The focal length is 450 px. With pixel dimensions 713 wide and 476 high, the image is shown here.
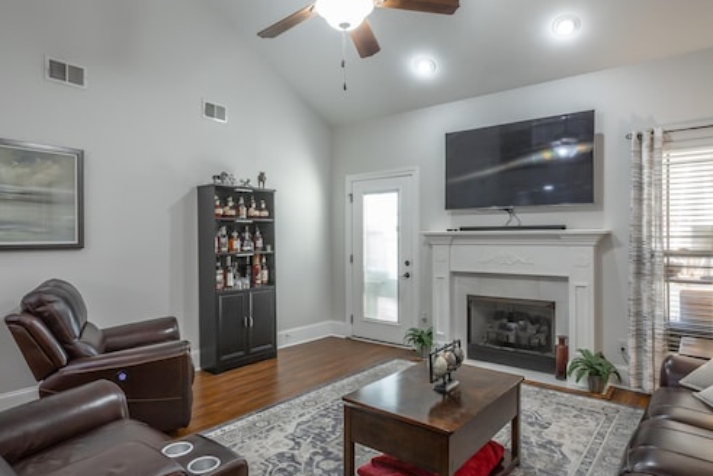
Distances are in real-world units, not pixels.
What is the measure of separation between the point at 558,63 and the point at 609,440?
10.6ft

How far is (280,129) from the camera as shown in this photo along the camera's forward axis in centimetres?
546

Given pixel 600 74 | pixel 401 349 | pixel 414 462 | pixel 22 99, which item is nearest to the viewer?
pixel 414 462

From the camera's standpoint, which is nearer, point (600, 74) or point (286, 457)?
point (286, 457)

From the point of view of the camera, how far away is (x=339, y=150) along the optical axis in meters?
6.09

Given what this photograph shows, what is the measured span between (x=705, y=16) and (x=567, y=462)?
136 inches

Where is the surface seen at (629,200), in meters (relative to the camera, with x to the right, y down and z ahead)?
(2.42, -0.33, 3.93)

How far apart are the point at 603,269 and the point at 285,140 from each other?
149 inches

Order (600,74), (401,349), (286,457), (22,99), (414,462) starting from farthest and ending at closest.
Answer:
(401,349) > (600,74) > (22,99) > (286,457) > (414,462)

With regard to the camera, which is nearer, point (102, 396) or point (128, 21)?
point (102, 396)

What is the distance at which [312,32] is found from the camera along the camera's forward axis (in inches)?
182

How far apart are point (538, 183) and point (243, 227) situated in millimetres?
3161

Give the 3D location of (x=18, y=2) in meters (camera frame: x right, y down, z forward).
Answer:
(-2.58, -1.80, 3.41)

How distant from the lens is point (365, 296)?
5800 millimetres

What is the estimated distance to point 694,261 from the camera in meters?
3.67

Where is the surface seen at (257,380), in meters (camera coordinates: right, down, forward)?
(-0.92, 1.34, 4.17)

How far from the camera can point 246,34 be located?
4871mm

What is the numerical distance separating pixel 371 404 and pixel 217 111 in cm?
371

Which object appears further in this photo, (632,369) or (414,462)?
(632,369)

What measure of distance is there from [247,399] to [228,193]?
2194 mm

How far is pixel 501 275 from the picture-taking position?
4.61 metres

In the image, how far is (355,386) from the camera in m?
3.96

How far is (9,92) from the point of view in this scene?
340 centimetres
